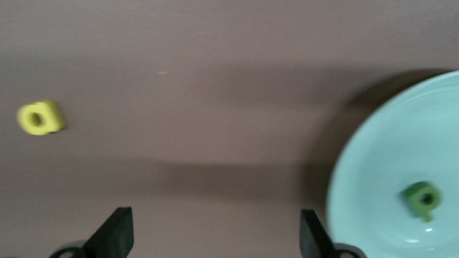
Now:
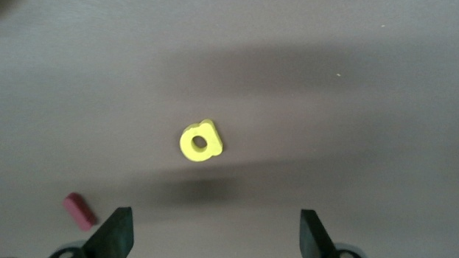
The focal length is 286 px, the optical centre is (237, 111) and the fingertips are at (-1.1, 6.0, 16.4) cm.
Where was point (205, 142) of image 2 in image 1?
[44, 119]
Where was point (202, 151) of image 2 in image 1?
[40, 126]
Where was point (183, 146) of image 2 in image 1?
[22, 120]
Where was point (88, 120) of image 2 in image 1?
out of view
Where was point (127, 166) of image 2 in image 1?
out of view
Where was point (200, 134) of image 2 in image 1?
[39, 112]
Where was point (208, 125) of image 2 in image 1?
[49, 105]
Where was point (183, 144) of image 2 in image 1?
[21, 118]
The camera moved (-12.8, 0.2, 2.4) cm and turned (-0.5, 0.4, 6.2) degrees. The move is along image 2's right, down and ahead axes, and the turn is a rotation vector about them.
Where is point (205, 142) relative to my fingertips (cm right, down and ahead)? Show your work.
Same point in image 1: (44, 119)
Lens distortion: small
Corrected for the turn = (44, 119) rotated by (0.5, -0.4, -6.2) degrees = (43, 138)
Shift in x = 43 - 205 = -162 px
Pixels from centre = 43 - 237 = -194 px
Depth = (focal length * move right - pixels from centre * move ahead) / shift = (286 * (-12.8) - (-194) * 2.4) / (-162) = (-3660.8 - (-465.6)) / (-162) = -3195.2 / (-162) = 19.7 cm
Right of the camera = (x - centre x) * depth / focal length = (205 - 237) * 19.7 / 286 = -2.2 cm
Down from the camera = (y - centre y) * depth / focal length = (142 - 111) * 19.7 / 286 = 2.1 cm
From the fingertips = (right, down, depth) - fingertips = (-2.2, 2.1, 19.7) - (-1.1, 6.0, 16.4) = (-1.1, -3.9, 3.3) cm
Would the fingertips close on that exact spot? no
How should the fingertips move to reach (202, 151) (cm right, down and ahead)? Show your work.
Same point in image 1: (40, 126)
Lens distortion: small
Corrected for the turn = (40, 126) rotated by (0.5, -0.4, -6.2) degrees = (40, 145)
Shift in x = 40 - 202 = -162 px
Pixels from centre = 40 - 237 = -197 px
Depth = (focal length * move right - pixels from centre * move ahead) / shift = (286 * (-12.8) - (-197) * 2.4) / (-162) = (-3660.8 - (-472.8)) / (-162) = -3188 / (-162) = 19.7 cm
Right of the camera = (x - centre x) * depth / focal length = (202 - 237) * 19.7 / 286 = -2.4 cm
Down from the camera = (y - centre y) * depth / focal length = (151 - 111) * 19.7 / 286 = 2.8 cm
From the fingertips = (right, down, depth) - fingertips = (-2.4, 2.8, 19.7) - (-1.1, 6.0, 16.4) = (-1.3, -3.2, 3.3) cm
Would the fingertips close on that exact spot? no
